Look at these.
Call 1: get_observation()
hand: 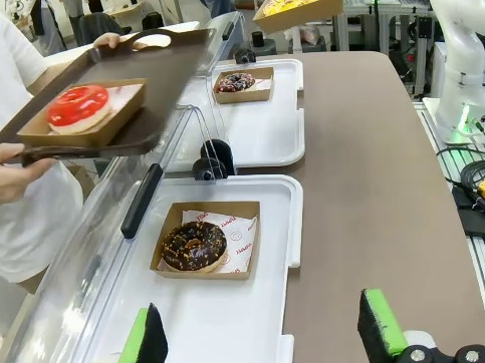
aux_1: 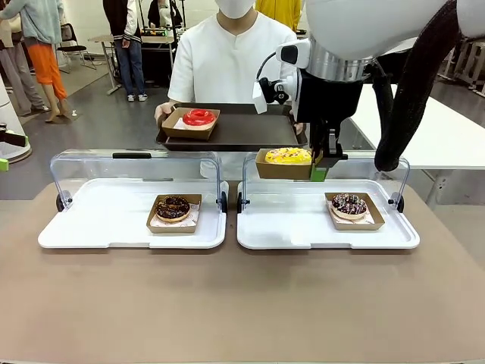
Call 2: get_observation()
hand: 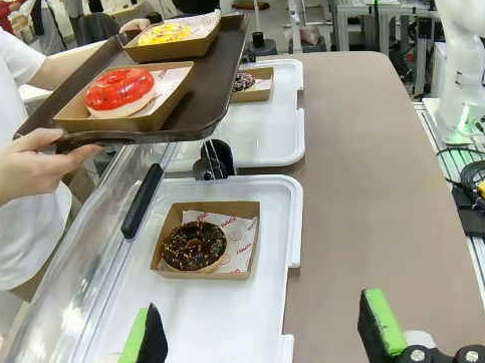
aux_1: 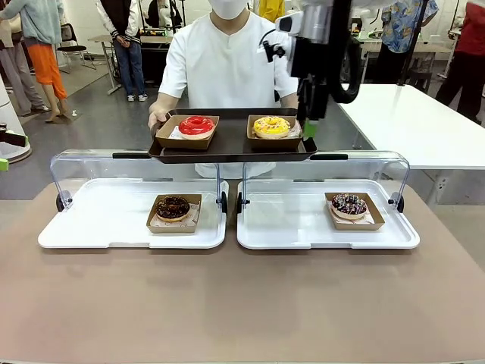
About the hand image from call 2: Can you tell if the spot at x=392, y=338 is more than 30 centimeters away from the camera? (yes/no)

No.

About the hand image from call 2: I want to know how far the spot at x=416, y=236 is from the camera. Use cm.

It's about 49.3 centimeters away.

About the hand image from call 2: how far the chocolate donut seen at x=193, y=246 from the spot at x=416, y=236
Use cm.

Estimated: 32.7 centimeters.

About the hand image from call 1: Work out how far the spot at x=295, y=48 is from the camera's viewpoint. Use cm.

The depth is 238.1 centimeters.

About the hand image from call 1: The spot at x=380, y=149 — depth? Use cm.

Around 65.2 centimeters.

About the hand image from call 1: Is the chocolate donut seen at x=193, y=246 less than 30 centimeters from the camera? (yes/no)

No.

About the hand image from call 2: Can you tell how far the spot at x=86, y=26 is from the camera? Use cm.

Maybe 351.0 centimeters.

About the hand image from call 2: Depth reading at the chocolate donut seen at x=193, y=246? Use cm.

Close to 50.4 centimeters.

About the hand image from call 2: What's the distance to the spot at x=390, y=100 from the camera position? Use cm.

The spot at x=390, y=100 sits about 78.0 centimeters away.

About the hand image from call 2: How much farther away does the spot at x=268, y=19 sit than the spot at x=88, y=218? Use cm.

Roughly 416.0 centimeters farther from the camera.

